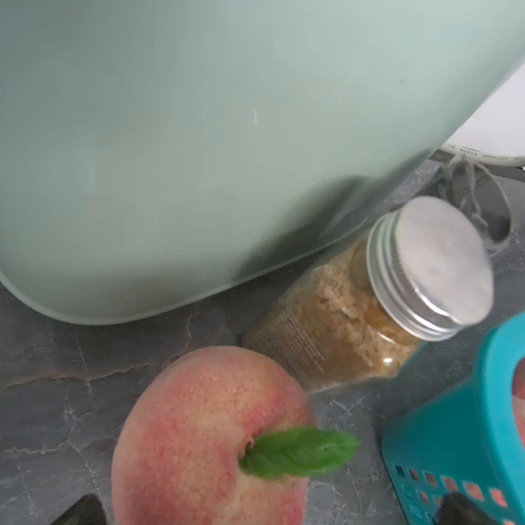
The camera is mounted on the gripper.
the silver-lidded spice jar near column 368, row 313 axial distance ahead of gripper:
4.3cm
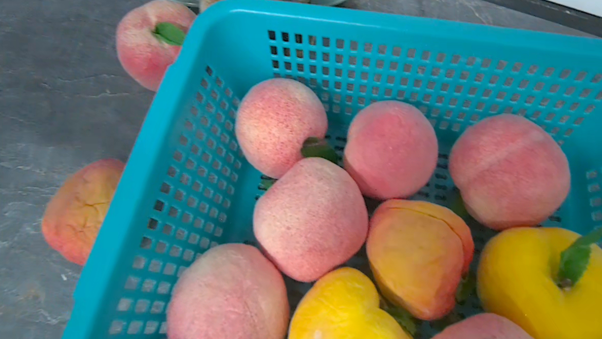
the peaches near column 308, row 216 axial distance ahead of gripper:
11.0cm
